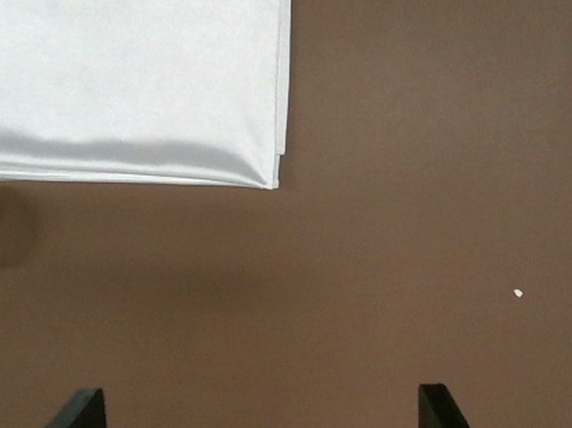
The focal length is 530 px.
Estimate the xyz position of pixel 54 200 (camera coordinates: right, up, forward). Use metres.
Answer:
(-0.268, 0.015, 0.619)

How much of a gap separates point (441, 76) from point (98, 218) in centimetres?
42.1

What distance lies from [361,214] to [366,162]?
0.194 ft

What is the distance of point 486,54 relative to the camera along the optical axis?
572 mm

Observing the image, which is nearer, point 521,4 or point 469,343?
point 521,4

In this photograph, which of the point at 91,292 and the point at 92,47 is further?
the point at 91,292

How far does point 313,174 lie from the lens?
1.966 feet

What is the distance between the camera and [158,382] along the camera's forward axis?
0.64 meters

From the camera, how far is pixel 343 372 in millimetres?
625

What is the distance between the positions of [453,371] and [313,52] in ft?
1.31

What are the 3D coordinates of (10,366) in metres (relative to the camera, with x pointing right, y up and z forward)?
(-0.331, -0.184, 0.648)

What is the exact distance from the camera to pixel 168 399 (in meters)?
0.64

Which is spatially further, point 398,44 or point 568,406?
point 568,406

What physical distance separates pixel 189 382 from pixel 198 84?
34.7cm

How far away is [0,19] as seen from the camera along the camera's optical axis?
59.4cm

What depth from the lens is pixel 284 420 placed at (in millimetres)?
636

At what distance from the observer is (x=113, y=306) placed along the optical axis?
63.1 centimetres

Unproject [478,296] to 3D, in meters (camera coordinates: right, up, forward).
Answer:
(0.221, -0.095, 0.606)

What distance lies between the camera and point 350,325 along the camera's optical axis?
618 millimetres

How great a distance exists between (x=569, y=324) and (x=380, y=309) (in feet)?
0.72

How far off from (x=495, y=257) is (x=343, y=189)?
0.19 metres
